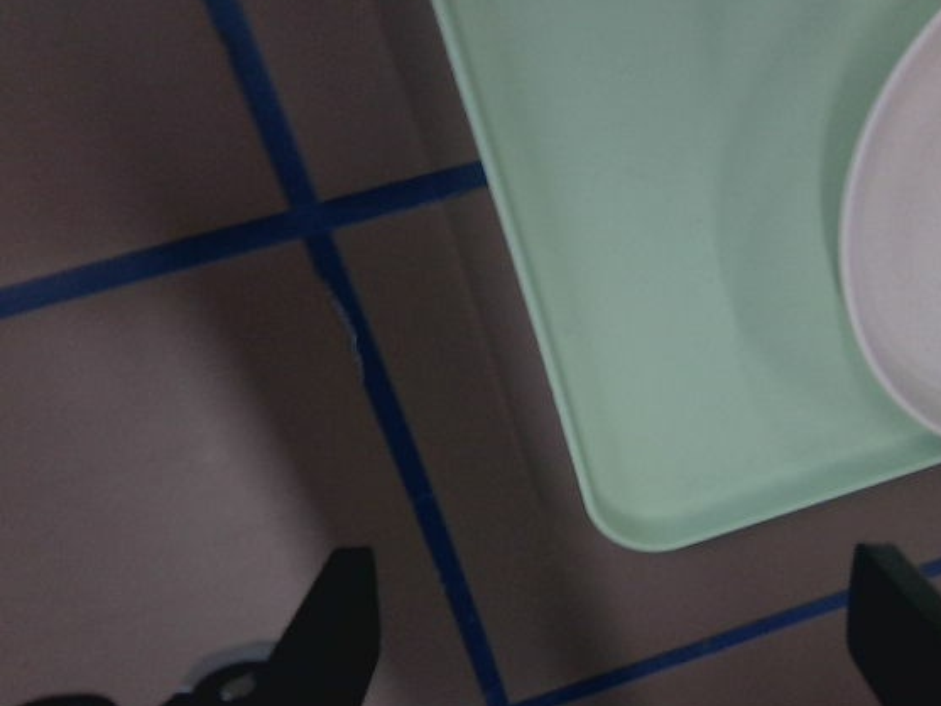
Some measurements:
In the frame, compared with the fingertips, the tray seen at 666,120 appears higher.
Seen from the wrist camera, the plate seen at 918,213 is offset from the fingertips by 13 centimeters right.
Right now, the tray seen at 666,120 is 18 centimeters from the gripper tips.
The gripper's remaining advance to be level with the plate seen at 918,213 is 18 centimeters.
